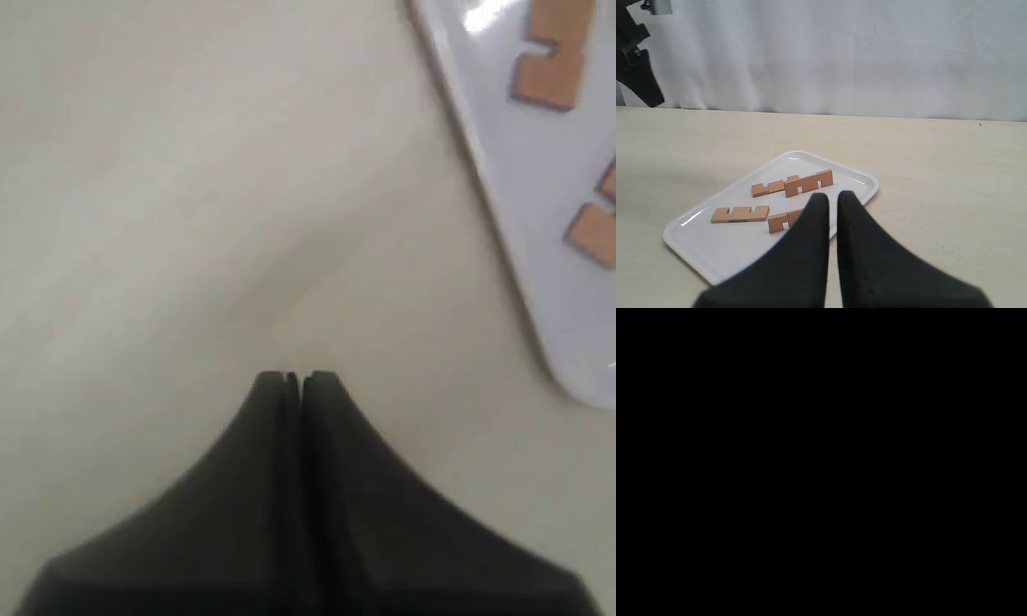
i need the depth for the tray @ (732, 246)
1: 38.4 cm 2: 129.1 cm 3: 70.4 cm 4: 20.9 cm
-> 1
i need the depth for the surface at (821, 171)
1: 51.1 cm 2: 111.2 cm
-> 1
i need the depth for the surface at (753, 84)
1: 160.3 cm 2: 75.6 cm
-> 2
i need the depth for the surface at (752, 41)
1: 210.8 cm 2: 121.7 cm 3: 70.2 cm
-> 3
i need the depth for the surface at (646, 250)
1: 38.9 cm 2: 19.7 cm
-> 1
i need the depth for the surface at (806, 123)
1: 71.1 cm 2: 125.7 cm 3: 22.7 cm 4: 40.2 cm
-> 1
